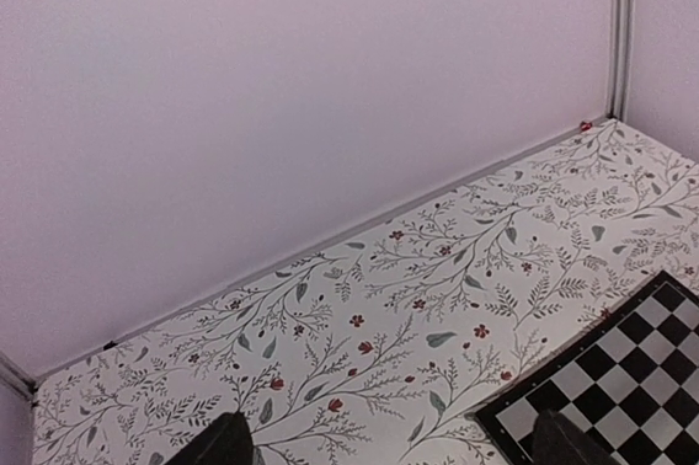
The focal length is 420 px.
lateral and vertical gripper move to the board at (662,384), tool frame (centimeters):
25.7 to the right, 18.7 down
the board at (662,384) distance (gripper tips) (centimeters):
35.8
